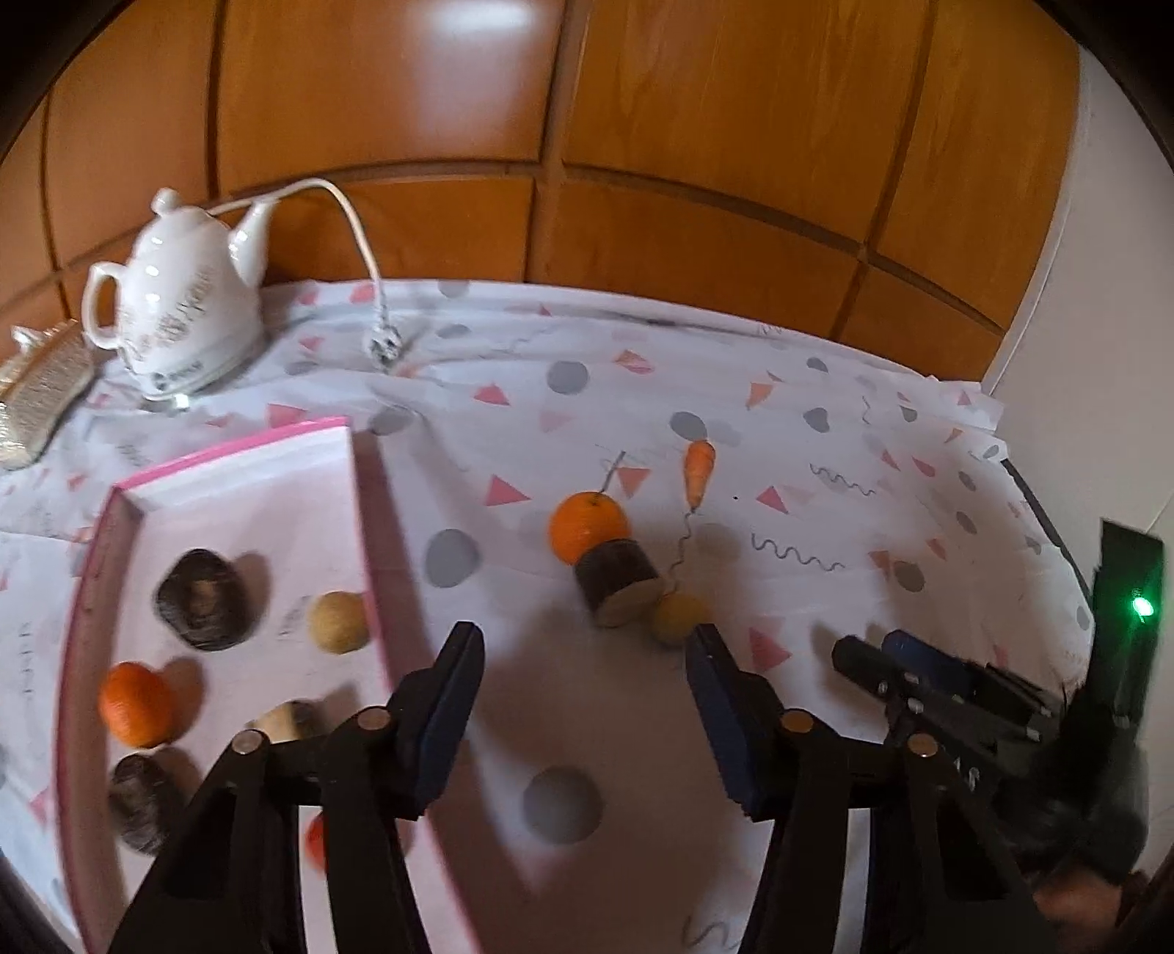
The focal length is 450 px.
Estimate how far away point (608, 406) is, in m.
0.34
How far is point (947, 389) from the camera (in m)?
0.47
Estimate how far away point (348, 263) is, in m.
0.38
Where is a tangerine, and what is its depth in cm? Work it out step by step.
Location: (588, 518)
Opposite edges: (549, 542), (619, 506)
Apparent size = √((619 - 549)² + (542 - 506)²) = 79 px
True size ≈ 3.9 cm
Depth = focal length · true size / apparent size = 450 · 3.9 / 79 = 22.2 cm
